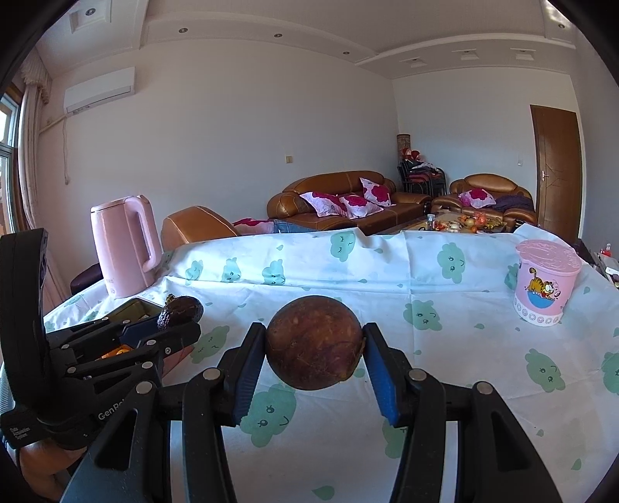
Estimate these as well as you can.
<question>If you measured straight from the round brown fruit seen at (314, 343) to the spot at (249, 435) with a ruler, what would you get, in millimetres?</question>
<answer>125 mm</answer>
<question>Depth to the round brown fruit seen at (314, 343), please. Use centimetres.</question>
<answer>9.8 cm</answer>
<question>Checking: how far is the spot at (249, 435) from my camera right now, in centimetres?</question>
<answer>15.0 cm</answer>
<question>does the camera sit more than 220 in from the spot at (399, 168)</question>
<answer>no</answer>
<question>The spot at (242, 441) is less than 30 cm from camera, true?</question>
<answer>yes</answer>
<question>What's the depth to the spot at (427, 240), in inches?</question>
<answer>13.5 in</answer>
